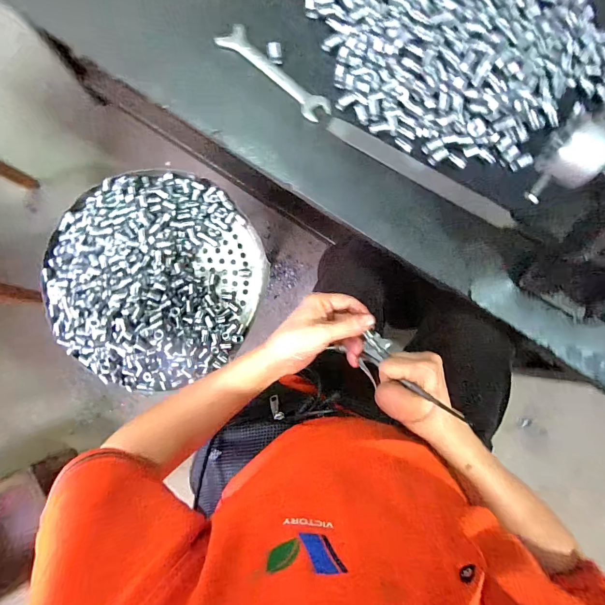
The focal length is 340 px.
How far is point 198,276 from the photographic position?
640mm

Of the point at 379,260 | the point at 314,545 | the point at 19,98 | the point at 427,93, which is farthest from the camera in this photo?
the point at 19,98

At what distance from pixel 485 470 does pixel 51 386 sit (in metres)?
1.26

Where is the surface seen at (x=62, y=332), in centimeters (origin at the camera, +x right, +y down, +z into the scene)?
(-41.2, 5.2, 59.1)

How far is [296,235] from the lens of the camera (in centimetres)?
104.5

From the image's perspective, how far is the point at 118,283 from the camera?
1.948 ft

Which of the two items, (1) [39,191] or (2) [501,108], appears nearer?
(2) [501,108]

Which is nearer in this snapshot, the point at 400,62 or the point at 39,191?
the point at 400,62

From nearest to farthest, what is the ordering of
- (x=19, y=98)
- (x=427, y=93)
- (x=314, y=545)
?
(x=314, y=545) < (x=427, y=93) < (x=19, y=98)

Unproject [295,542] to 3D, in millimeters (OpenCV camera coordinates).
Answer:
(-4, 148, 212)

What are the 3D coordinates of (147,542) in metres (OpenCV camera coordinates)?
(-0.099, 0.153, 0.219)

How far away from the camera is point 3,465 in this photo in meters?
1.04

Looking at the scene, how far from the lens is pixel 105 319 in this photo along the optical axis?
1.856ft

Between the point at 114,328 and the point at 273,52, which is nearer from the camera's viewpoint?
the point at 273,52

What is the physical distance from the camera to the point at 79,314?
0.58 metres

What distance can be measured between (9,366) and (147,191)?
904 mm

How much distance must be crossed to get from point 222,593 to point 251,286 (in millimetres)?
498

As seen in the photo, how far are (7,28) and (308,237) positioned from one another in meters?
0.99

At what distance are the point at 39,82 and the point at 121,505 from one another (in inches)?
49.79

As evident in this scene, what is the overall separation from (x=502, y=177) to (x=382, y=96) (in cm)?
18.2

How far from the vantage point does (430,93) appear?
42.4cm

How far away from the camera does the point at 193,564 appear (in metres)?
0.19

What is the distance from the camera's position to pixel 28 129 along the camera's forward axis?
1029 mm
